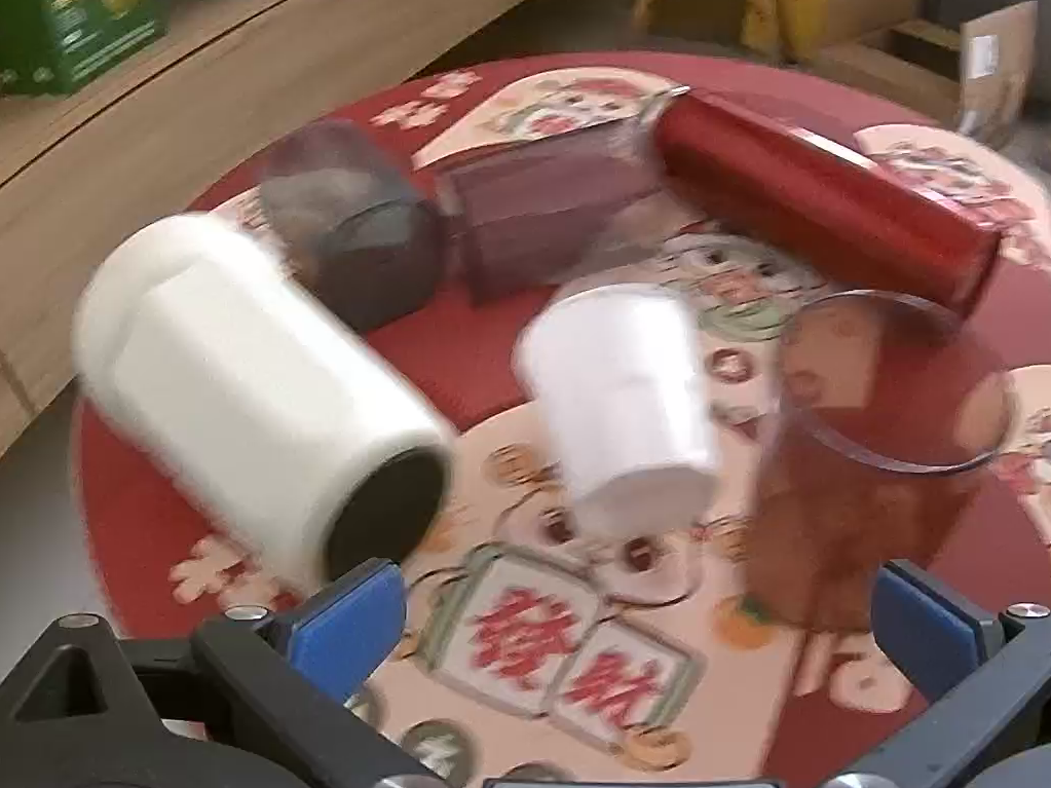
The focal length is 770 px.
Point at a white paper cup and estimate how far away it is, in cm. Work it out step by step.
Pixel: (623, 400)
Endpoints: (592, 289), (654, 536)
Size in the image = sqrt((654 - 592)**2 + (536 - 289)**2) = 255 px
Actual size ~ 8.3 cm
Distance from the camera = focal length * actual size / size in the image = 770 * 8.3 / 255 = 25.1 cm
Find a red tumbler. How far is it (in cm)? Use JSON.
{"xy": [823, 199], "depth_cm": 34.1}
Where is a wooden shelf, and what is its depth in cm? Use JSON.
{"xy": [135, 102], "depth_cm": 61.3}
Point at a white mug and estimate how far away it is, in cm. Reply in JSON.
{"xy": [258, 389], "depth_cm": 20.0}
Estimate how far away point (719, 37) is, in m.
1.73
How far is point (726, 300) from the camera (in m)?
0.36
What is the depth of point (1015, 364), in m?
0.34
